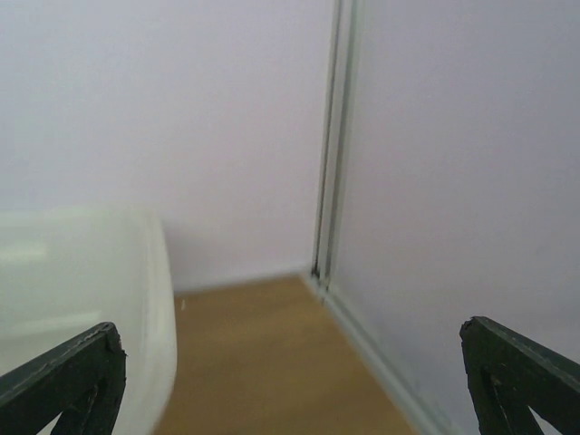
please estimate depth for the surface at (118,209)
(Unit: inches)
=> 14.9 in.
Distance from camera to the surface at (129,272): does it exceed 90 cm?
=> No.
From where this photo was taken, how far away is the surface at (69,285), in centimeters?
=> 40.1 cm.
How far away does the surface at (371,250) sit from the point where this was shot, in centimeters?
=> 46.1 cm.
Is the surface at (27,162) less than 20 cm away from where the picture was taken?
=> No.
